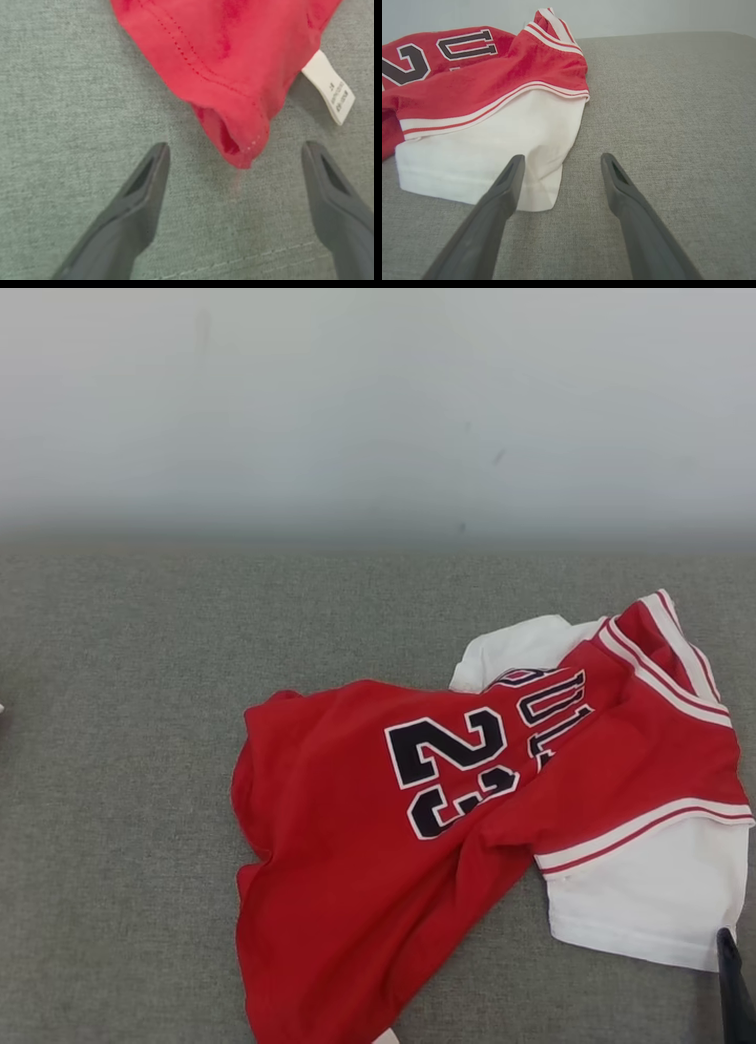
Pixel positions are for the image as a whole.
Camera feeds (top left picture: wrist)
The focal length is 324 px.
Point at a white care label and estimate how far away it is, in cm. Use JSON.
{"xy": [331, 85], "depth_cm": 16.1}
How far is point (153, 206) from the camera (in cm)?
8.8
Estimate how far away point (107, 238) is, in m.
0.07
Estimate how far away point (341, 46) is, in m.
0.18
